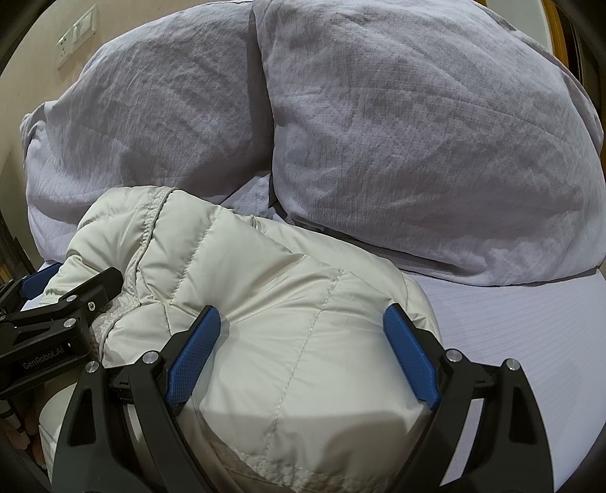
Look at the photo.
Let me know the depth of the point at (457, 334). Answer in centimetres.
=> 14.9 cm
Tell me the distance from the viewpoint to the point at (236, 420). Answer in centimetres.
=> 6.8 cm
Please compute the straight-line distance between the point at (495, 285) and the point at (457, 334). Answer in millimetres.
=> 84 mm
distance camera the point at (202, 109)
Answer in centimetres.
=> 18.5 cm
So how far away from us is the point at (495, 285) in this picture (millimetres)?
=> 175 mm
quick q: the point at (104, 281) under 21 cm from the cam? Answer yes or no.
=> Yes
